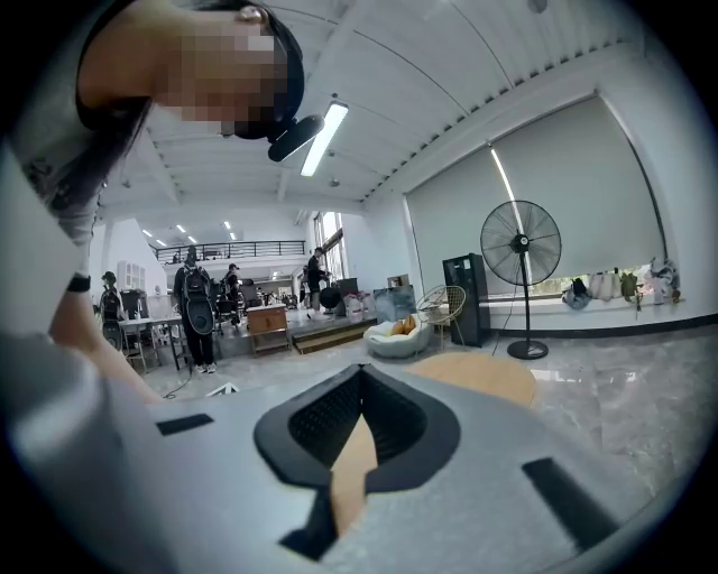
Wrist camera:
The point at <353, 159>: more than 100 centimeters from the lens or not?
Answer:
yes
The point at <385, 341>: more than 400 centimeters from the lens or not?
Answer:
no
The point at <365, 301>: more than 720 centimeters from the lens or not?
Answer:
no
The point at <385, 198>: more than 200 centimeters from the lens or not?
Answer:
yes
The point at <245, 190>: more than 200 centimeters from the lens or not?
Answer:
yes
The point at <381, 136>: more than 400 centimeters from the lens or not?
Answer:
no
